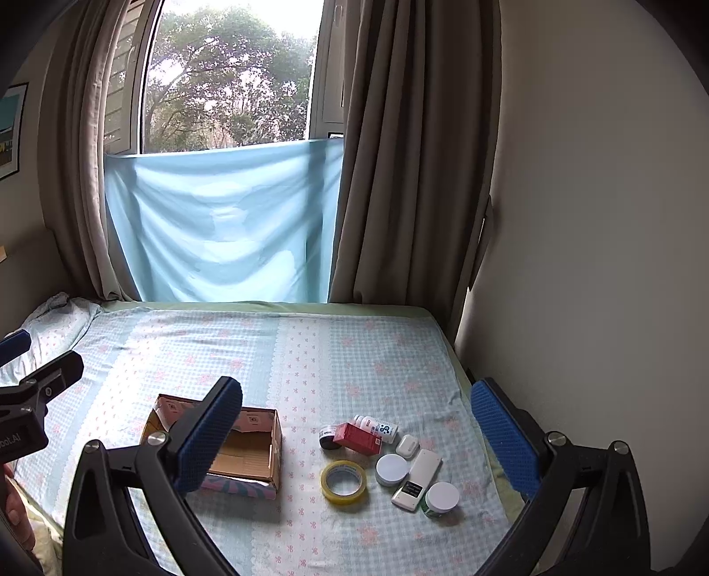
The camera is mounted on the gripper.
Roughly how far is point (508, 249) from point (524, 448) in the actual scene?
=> 90.6 centimeters
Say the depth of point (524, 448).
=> 7.7 centimeters
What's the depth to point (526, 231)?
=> 71.7 centimeters
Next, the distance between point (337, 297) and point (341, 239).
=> 24.7 centimeters
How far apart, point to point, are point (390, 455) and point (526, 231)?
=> 75.7 centimeters
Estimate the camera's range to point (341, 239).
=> 95.0 centimeters
